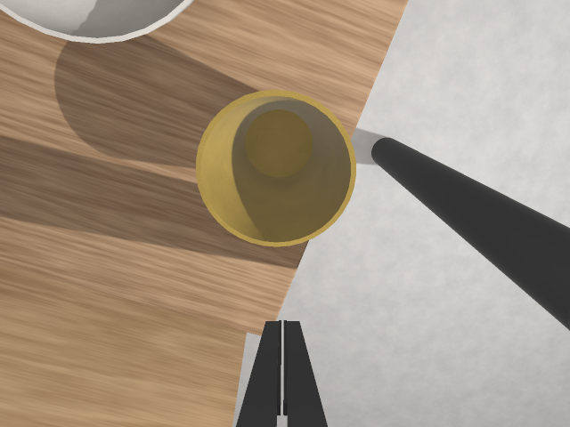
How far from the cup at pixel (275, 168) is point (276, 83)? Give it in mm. Around 68 millimetres, point to point.
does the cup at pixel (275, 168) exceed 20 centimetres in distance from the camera Yes.
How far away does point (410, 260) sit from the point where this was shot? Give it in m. Close to 1.206 metres.
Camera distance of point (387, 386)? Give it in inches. It's 55.9 inches away.
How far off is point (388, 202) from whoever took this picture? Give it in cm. The camera is 112.8 centimetres from point (388, 202).
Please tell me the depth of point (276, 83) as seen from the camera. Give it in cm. About 26.9 centimetres from the camera.
